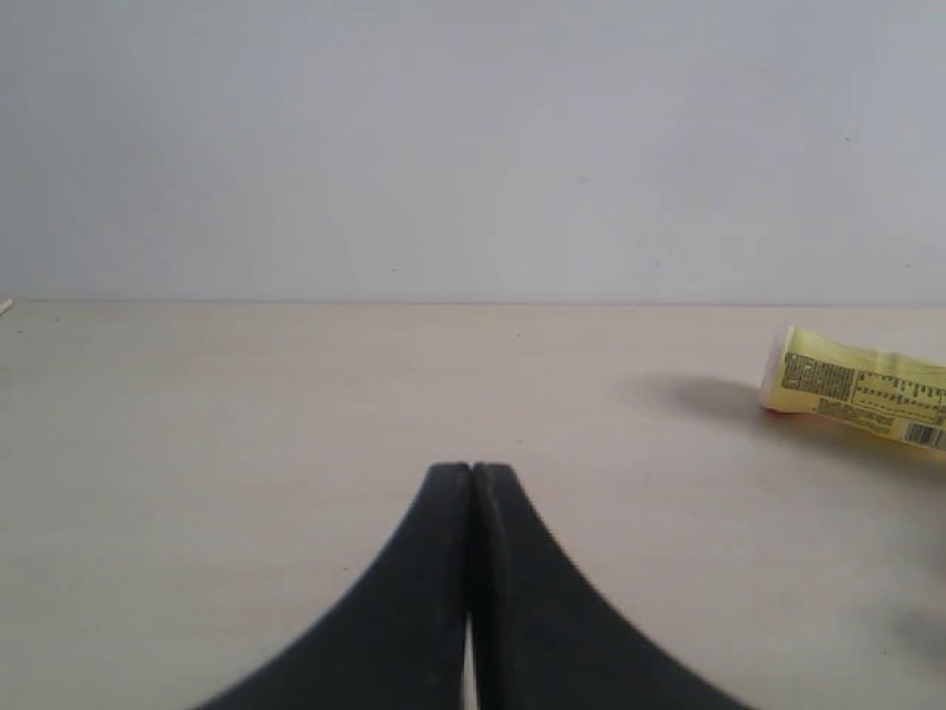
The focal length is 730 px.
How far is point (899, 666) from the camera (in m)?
0.344
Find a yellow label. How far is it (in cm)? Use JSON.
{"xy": [884, 392], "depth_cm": 50.5}
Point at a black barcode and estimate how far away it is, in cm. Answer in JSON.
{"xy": [921, 435], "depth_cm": 49.7}
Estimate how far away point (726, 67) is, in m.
0.621
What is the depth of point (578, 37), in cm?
60.3
